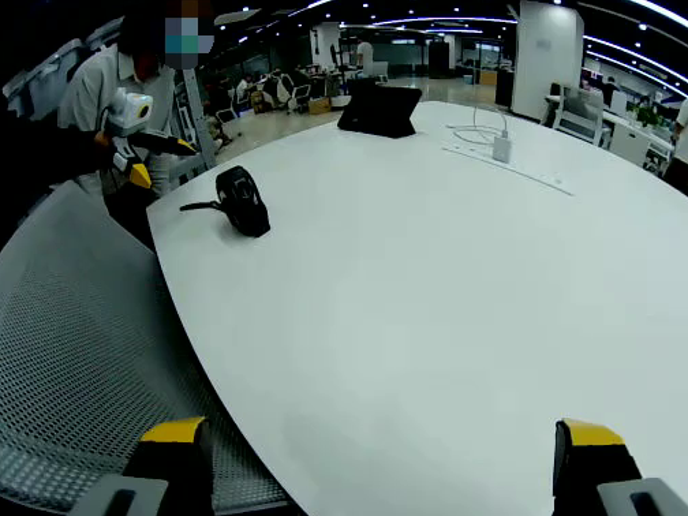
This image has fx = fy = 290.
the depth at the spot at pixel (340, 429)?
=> 182mm from the camera.
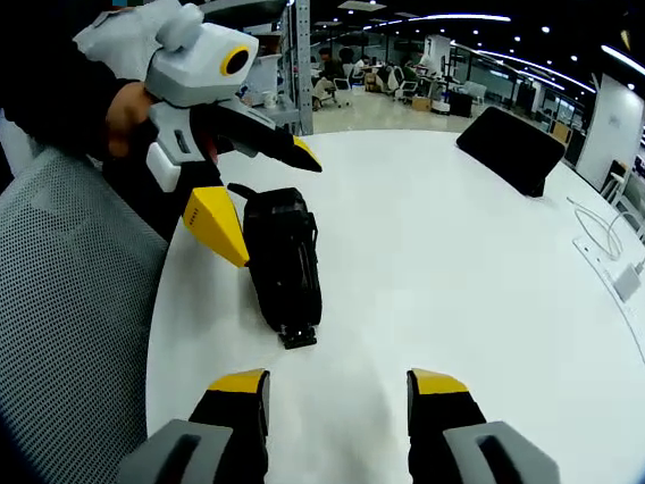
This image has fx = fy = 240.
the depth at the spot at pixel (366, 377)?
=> 146mm from the camera.
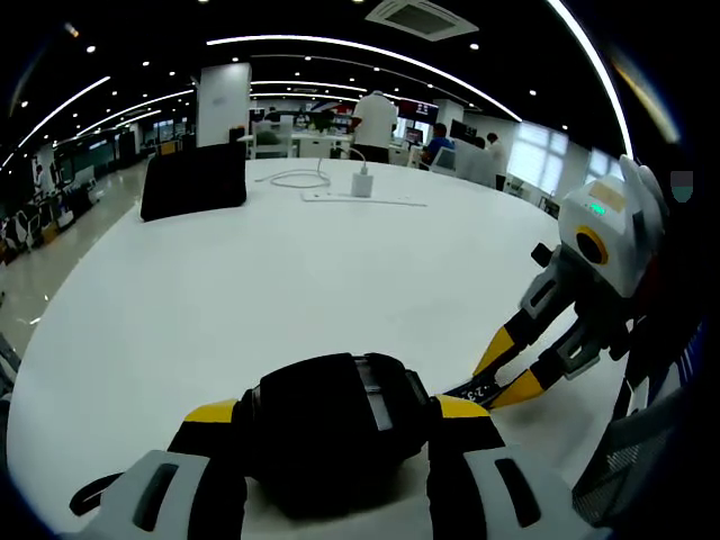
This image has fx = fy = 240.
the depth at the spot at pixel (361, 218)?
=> 411mm from the camera.
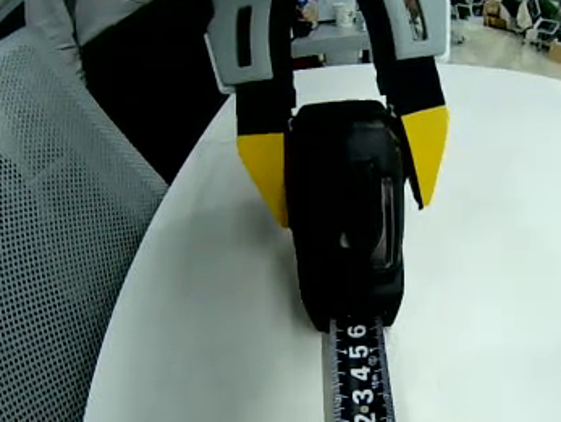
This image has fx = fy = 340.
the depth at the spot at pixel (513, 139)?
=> 259mm from the camera.
